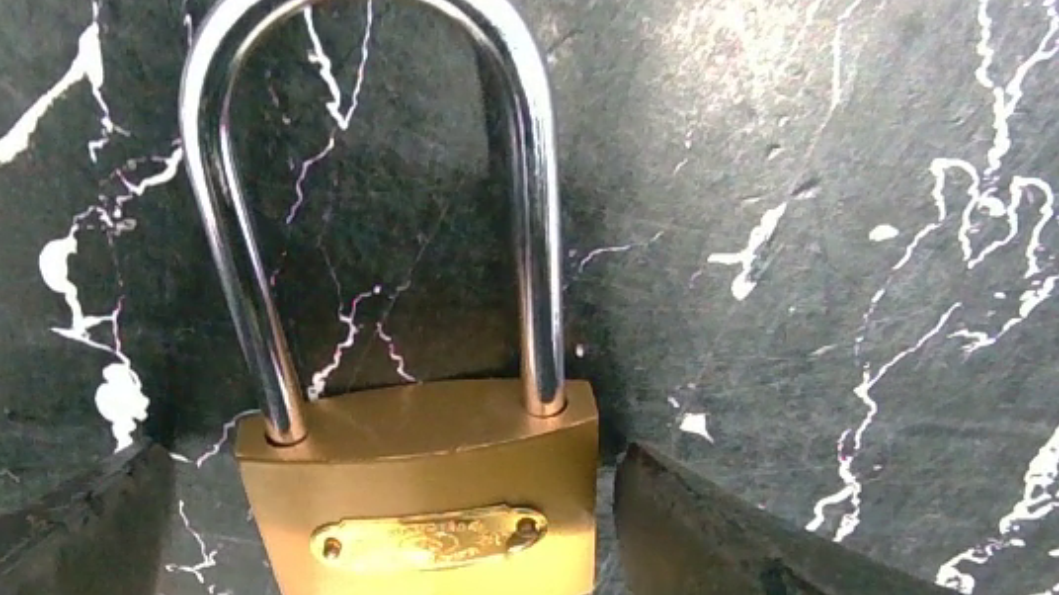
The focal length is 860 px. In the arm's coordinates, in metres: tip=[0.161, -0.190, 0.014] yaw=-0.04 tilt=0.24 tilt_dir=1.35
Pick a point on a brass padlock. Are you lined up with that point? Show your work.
Brass padlock: at (419, 501)
Going straight down, the gripper lands at: (389, 459)
Gap right in the picture ~ 0.005 m
Gap up in the picture ~ 0.005 m, ignoring height (the point only appears below the landing spot because of the viewpoint)
Picture right, in the arm's axes = (cos(yaw), sin(yaw)) = (cos(-0.04), sin(-0.04)) = (0.999, -0.040)
Picture up, in the arm's axes = (-sin(yaw), cos(yaw)) = (0.040, 0.999)
Move = gap right * picture right + gap up * picture up = 0.005 * (0.999, -0.040) + 0.005 * (0.040, 0.999) = (0.005, 0.005) m
Target = tip + move = (0.161, -0.190) + (0.005, 0.005) = (0.166, -0.185) m
Distance to move = sqrt(0.005**2 + 0.005**2) = 0.007 m
Lined up (within 0.02 m)? 0.007 < 0.02, so yes
